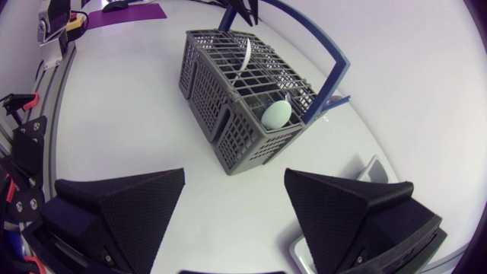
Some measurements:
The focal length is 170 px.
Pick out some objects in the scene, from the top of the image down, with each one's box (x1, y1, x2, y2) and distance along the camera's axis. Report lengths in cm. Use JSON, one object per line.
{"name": "purple mat", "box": [88, 4, 167, 30], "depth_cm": 52.5}
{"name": "gray plastic cutlery basket", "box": [180, 7, 349, 175], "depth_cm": 21.2}
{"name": "white plastic tray", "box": [290, 155, 388, 274], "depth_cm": 34.9}

